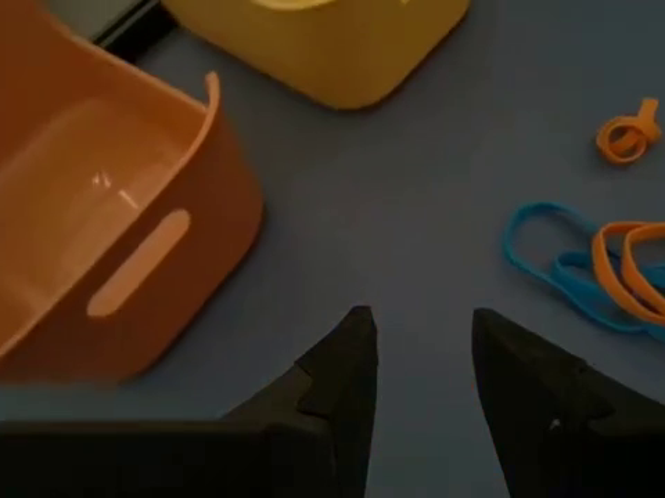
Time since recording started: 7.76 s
Q1. Is the orange basket seen at (x=64, y=237) to the gripper's left or to its right? Answer in JSON.
A1. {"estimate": "left"}

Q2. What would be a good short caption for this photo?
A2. An open gripper over a surface with colourful containers and stretchy-looking loops.

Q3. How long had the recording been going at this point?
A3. It had been going for 7.76 seconds.

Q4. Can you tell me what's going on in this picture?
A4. A dark gripper is open above a grey-blue surface that has an orange basket, part of a yellow container, and some orange and blue rubber-band-like loops on it.

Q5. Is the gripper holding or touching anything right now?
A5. Nothing that I can see.

